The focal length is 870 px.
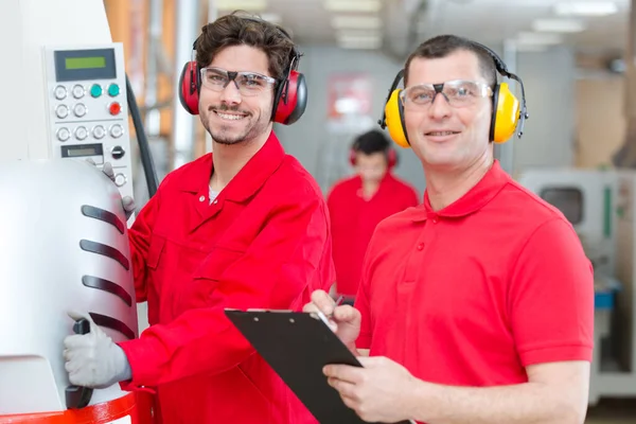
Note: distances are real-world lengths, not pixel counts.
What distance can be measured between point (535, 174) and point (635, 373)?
151 cm

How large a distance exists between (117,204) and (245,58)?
0.42 metres

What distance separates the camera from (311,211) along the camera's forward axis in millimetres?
1836

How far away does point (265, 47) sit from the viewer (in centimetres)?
190

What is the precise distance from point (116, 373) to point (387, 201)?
389 cm

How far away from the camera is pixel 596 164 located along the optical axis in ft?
50.6

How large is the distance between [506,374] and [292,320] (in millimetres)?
396

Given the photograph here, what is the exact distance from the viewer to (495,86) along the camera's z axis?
1544 millimetres

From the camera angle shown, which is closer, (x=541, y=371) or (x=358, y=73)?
(x=541, y=371)

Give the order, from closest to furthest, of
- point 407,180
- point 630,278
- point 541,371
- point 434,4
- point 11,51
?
1. point 541,371
2. point 11,51
3. point 630,278
4. point 434,4
5. point 407,180

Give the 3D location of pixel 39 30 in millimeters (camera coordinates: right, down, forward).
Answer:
(-709, -463, 2215)

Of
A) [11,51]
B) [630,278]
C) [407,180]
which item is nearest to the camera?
[11,51]

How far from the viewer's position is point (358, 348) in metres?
1.69

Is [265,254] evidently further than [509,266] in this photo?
Yes

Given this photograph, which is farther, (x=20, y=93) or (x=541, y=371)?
(x=20, y=93)

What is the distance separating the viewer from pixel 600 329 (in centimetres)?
578

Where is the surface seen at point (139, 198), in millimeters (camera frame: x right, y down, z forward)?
(-943, -70, 4590)

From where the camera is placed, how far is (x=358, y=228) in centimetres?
537

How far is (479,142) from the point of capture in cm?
151

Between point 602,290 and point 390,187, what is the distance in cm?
158

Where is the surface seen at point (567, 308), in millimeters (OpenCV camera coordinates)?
(381, 148, 1327)

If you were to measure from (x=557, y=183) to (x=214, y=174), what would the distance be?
455cm

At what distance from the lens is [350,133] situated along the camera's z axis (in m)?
15.7
